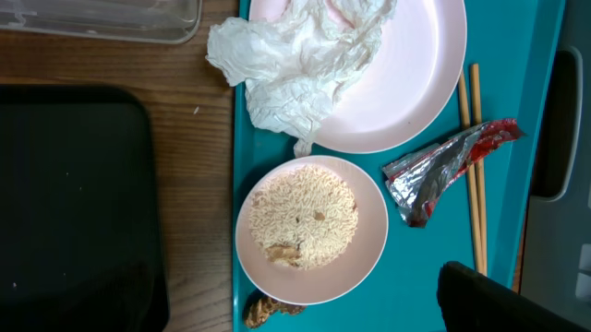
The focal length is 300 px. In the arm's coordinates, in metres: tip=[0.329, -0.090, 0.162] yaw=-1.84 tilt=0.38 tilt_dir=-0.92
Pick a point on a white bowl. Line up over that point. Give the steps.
White bowl: pixel (302, 287)
Going straight down, the gripper lands at: (248, 178)
Gap right in the picture ≈ 0.041 m
Gap up in the picture ≈ -0.088 m
Picture right, in the arm's axes = (cos(yaw), sin(yaw)) = (cos(-1.84), sin(-1.84)) = (-0.266, -0.964)
Picture up, in the arm's axes = (-sin(yaw), cos(yaw)) = (0.964, -0.266)
Move = gap right × picture right + gap up × picture up = 0.041 × (-0.266, -0.964) + (-0.088) × (0.964, -0.266) = (-0.096, -0.016) m
Goal = tip + move = (0.329, -0.090) + (-0.096, -0.016) = (0.233, -0.106) m
Distance to move = √((-0.096)² + (-0.016)²) = 0.097 m
Lined up before moving (within 0.02 m)? 0.097 ≥ 0.02, so no
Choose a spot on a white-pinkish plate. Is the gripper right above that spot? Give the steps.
White-pinkish plate: pixel (394, 101)
Going straight down, the gripper lands at: (248, 178)
Gap right in the picture ≈ 0.130 m
Gap up in the picture ≈ 0.066 m
Picture right, in the arm's axes = (cos(yaw), sin(yaw)) = (cos(-1.84), sin(-1.84)) = (-0.266, -0.964)
Picture up, in the arm's axes = (-sin(yaw), cos(yaw)) = (0.964, -0.266)
Move = gap right × picture right + gap up × picture up = 0.130 × (-0.266, -0.964) + 0.066 × (0.964, -0.266) = (0.029, -0.143) m
Goal = tip + move = (0.329, -0.090) + (0.029, -0.143) = (0.358, -0.233) m
Distance to move = √(0.029² + (-0.143)²) = 0.146 m
Lined up (within 0.02 m)? 0.146 ≥ 0.02, so no
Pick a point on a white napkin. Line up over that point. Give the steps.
White napkin: pixel (298, 58)
Going straight down, the gripper lands at: (248, 178)
Gap right in the picture ≈ 0.039 m
Gap up in the picture ≈ 0.096 m
Picture right, in the arm's axes = (cos(yaw), sin(yaw)) = (cos(-1.84), sin(-1.84)) = (-0.266, -0.964)
Picture up, in the arm's axes = (-sin(yaw), cos(yaw)) = (0.964, -0.266)
Move = gap right × picture right + gap up × picture up = 0.039 × (-0.266, -0.964) + 0.096 × (0.964, -0.266) = (0.082, -0.063) m
Goal = tip + move = (0.329, -0.090) + (0.082, -0.063) = (0.411, -0.153) m
Distance to move = √(0.082² + (-0.063)²) = 0.103 m
Lined up before moving (within 0.02 m)? 0.103 ≥ 0.02, so no
